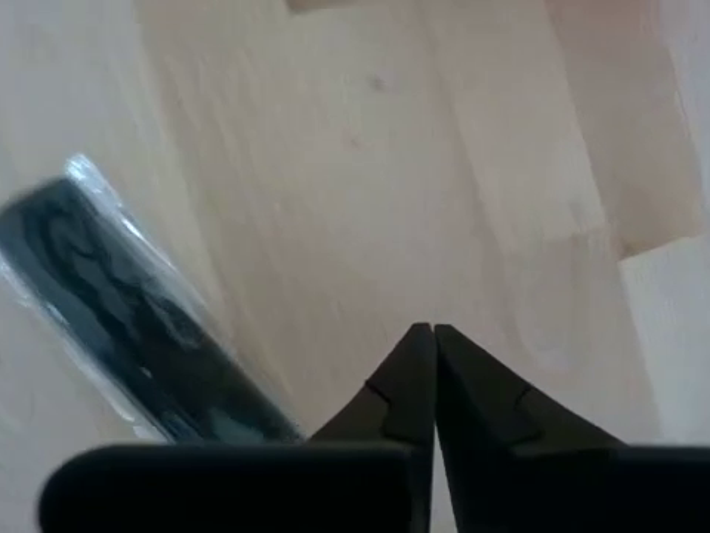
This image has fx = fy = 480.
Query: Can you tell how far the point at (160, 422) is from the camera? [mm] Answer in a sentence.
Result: The point at (160, 422) sits about 154mm away.
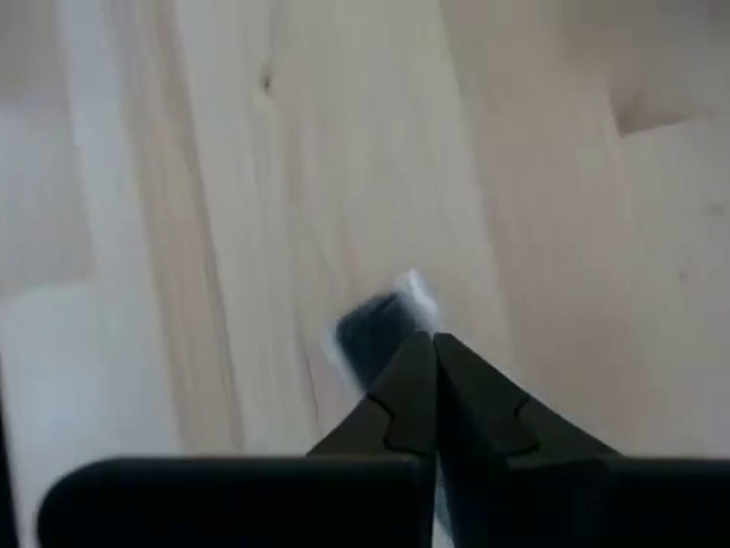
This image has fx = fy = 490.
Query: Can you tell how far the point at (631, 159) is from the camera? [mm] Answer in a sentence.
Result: The point at (631, 159) sits about 151mm away.
